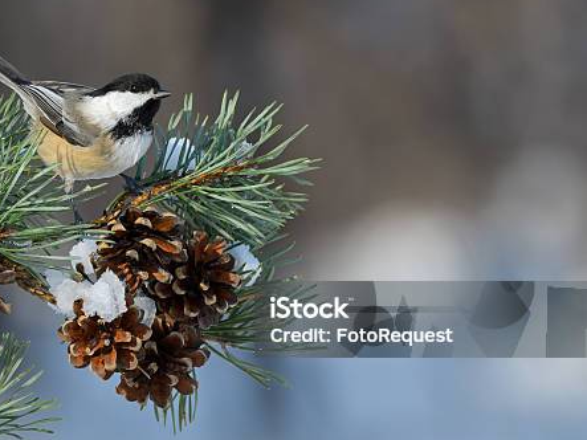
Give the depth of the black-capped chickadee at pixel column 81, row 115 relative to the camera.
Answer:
Roughly 0.782 m from the viewpoint.
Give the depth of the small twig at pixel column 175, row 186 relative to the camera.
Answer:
Roughly 0.699 m from the viewpoint.
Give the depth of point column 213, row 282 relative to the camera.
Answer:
Roughly 0.675 m from the viewpoint.
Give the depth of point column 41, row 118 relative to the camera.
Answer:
Roughly 0.767 m from the viewpoint.
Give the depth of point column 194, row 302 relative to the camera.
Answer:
Roughly 0.675 m from the viewpoint.
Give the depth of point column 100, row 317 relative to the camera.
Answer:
Roughly 0.659 m from the viewpoint.
